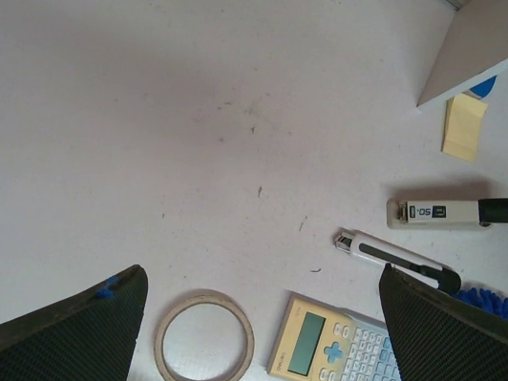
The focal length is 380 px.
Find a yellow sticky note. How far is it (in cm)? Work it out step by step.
Position in the image: (464, 110)
Edges: (455, 155), (469, 96)
Apparent size = √((469 - 455)² + (155 - 96)²) = 61 px
Physical size ≈ 7.4 cm
Depth = focal length · physical size / apparent size = 380 · 7.4 / 61 = 46.1 cm
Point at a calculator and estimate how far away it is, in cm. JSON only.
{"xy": [335, 352], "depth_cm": 37.5}
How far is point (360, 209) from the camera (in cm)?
41.2
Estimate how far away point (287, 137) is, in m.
0.39
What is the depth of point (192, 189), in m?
0.36
